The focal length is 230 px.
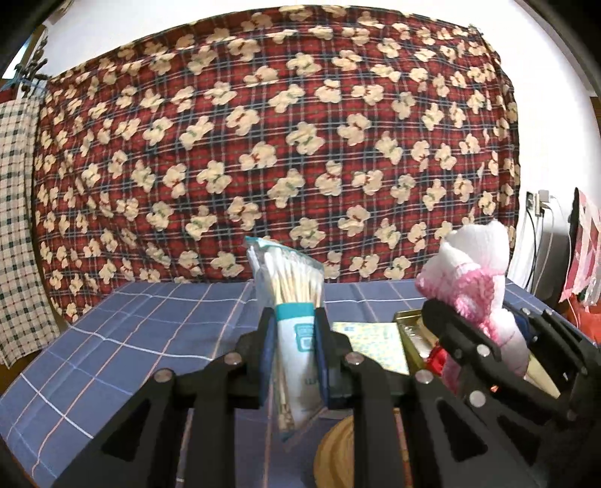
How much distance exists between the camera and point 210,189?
1.476 ft

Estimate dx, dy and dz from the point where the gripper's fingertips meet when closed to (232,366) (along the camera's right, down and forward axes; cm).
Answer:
(-2.2, 0.5, -5.7)

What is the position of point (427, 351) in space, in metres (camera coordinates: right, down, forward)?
(0.180, 0.128, 0.254)

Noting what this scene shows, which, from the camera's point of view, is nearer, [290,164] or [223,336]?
[223,336]

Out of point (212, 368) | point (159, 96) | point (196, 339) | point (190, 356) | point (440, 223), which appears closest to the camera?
point (212, 368)

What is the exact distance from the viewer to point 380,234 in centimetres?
52.8

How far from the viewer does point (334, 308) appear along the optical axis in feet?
1.429

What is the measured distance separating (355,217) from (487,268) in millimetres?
432

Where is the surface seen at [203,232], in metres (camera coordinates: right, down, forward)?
(-0.204, -0.055, 0.488)

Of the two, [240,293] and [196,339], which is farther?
[240,293]

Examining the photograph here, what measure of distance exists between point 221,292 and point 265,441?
36.6 cm

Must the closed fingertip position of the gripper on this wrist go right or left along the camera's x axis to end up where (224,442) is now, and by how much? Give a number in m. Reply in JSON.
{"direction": "left", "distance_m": 0.017}

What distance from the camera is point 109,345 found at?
0.917 feet

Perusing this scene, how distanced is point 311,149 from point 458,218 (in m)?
0.439

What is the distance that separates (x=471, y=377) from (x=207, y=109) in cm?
57.7

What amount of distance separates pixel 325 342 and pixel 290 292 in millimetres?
43

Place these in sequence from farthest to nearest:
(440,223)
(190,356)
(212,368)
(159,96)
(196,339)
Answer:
(440,223) → (159,96) → (196,339) → (190,356) → (212,368)

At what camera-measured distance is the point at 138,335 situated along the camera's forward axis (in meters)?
0.322

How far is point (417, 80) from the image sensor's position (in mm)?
372

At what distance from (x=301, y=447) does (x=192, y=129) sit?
1.879 ft

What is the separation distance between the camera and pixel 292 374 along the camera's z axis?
0.094 m

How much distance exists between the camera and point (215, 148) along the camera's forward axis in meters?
0.427

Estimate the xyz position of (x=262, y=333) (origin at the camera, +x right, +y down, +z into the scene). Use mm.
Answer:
(-14, 33, 95)

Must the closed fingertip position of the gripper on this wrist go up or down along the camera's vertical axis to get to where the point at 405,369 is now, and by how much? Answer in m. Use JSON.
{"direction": "down", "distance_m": 0.084}

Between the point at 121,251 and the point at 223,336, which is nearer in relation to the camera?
the point at 223,336

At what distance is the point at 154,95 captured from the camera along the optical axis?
1.278 ft

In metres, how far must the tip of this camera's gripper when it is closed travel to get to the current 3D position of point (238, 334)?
0.254
